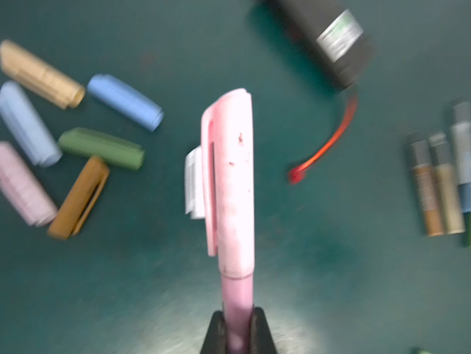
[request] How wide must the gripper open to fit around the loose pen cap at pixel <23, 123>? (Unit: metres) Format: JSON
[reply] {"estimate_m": 0.024}
